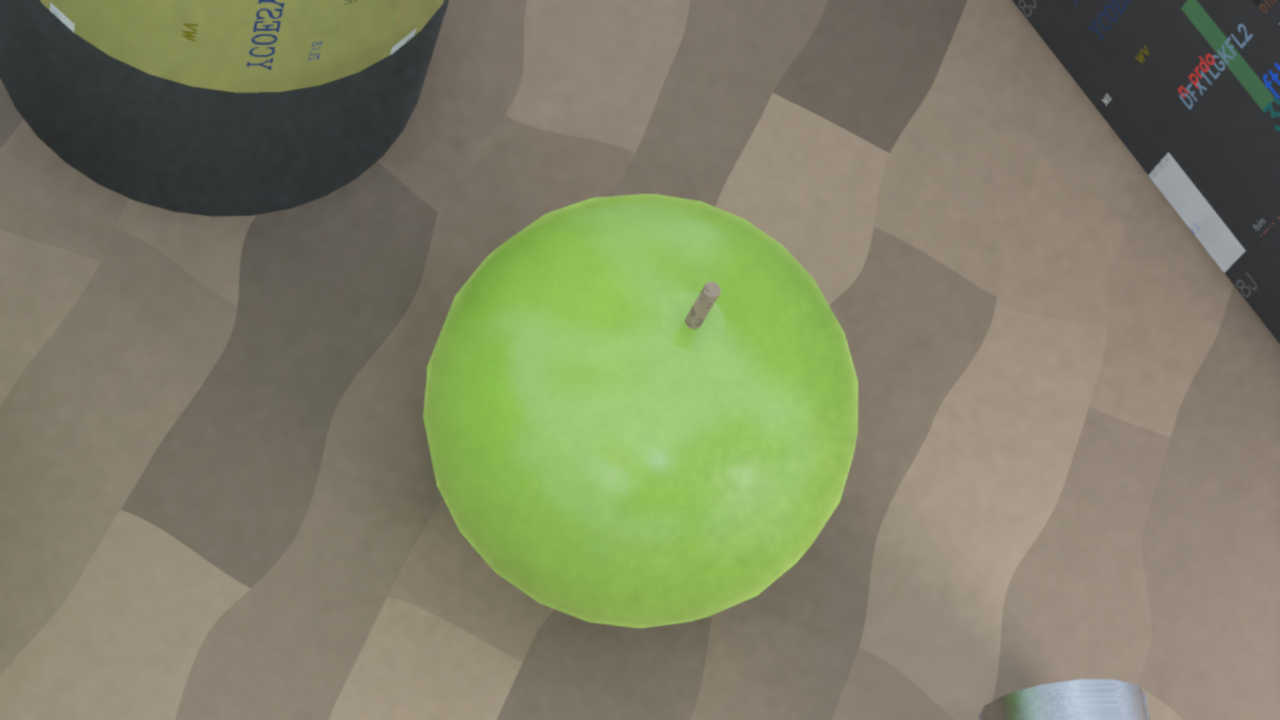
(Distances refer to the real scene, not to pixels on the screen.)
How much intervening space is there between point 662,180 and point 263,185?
74 mm

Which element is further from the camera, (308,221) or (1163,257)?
(1163,257)

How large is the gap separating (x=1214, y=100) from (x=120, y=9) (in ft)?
0.642

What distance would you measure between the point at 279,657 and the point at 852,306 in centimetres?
12.2

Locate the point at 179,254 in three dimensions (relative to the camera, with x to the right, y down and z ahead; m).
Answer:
(-0.077, -0.018, 0.399)

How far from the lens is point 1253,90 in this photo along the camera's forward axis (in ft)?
1.384

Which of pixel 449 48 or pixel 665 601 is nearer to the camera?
pixel 665 601

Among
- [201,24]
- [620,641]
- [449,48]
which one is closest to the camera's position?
[201,24]

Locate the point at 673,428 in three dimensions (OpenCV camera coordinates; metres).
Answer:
(0.005, 0.010, 0.341)

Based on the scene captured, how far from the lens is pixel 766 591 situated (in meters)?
0.399

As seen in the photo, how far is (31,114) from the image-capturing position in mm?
399

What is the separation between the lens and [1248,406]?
439mm

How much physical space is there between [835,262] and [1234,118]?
2.98 inches

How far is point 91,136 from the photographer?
390 mm

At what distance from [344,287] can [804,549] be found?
9.4 centimetres

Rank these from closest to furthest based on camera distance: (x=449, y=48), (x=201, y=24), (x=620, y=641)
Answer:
(x=201, y=24) < (x=620, y=641) < (x=449, y=48)

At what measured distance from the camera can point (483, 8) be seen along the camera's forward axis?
436 millimetres

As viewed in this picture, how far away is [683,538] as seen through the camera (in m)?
0.345

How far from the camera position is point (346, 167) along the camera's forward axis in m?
0.406

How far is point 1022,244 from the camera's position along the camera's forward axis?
0.442 m

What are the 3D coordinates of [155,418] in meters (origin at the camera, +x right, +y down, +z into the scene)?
(-0.078, 0.009, 0.386)

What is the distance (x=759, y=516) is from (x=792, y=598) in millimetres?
55
